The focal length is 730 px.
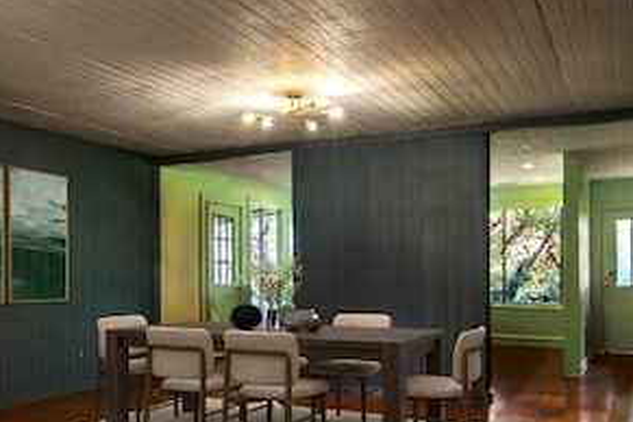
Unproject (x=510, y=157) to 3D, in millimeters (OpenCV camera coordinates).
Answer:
(2251, -606, 9407)

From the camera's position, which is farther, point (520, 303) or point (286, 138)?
point (520, 303)

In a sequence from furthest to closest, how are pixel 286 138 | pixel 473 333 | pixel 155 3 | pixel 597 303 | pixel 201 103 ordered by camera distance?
1. pixel 597 303
2. pixel 286 138
3. pixel 201 103
4. pixel 473 333
5. pixel 155 3

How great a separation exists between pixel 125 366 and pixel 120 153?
351cm

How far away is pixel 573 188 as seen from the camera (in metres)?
9.47

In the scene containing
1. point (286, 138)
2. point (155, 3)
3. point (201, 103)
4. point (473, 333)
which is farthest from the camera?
point (286, 138)

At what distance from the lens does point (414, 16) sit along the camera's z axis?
4.19 m

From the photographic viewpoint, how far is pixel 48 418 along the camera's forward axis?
5485 millimetres

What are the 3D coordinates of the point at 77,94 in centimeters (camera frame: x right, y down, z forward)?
(-188, -92, 558)

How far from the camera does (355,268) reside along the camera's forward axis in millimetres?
7568

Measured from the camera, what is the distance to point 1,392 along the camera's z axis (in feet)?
19.8

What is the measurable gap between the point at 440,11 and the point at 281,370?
85.3 inches

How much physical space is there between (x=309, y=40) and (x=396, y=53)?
0.64 m

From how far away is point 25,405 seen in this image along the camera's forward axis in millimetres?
6088

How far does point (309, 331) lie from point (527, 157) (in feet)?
17.2

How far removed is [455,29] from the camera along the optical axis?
446cm

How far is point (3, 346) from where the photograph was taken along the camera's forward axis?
6.10 meters

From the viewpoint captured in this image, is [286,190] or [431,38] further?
[286,190]

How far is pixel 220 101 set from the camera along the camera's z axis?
5.92 meters

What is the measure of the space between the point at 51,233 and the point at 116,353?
89.6 inches

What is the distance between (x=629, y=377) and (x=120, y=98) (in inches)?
260

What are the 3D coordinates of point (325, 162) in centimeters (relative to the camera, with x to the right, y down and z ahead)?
(5, -49, 777)

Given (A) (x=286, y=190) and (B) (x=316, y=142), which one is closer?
(B) (x=316, y=142)
